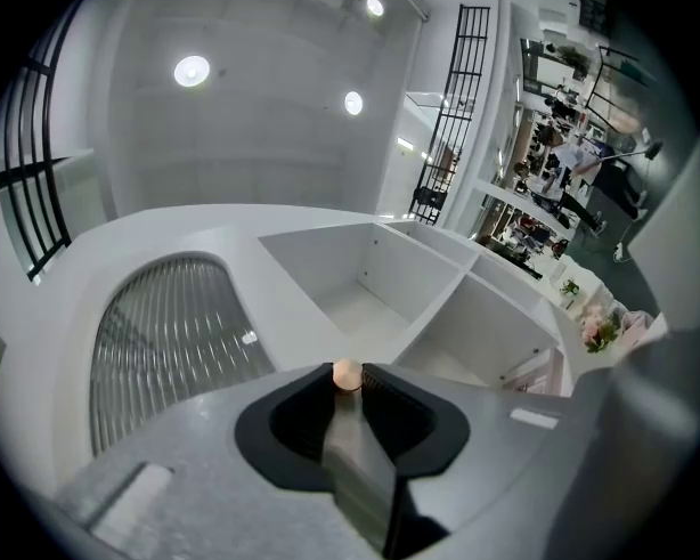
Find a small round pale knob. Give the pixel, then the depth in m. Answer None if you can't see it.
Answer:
x=348, y=372, 0.11 m
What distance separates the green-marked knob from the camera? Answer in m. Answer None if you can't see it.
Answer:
None
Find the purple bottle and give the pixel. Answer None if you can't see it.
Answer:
None
